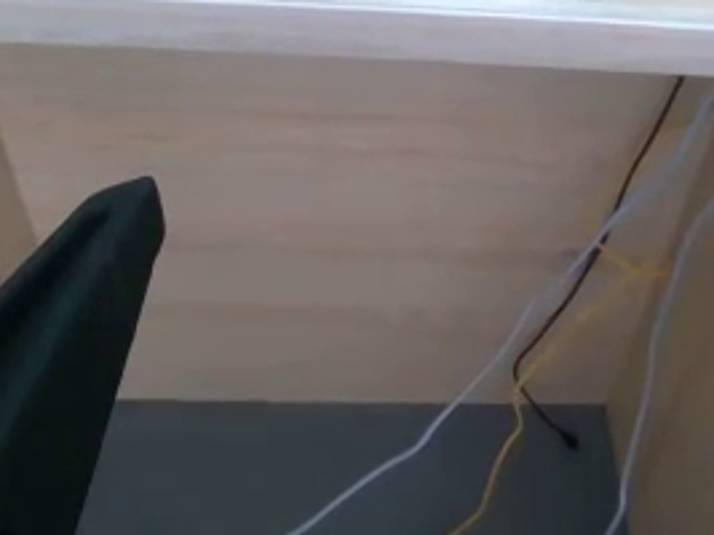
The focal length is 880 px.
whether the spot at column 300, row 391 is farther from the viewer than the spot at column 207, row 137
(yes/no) yes
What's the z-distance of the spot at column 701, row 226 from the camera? about 90 cm
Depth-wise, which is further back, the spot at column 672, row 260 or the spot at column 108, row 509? the spot at column 108, row 509
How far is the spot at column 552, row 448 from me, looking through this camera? about 119 cm
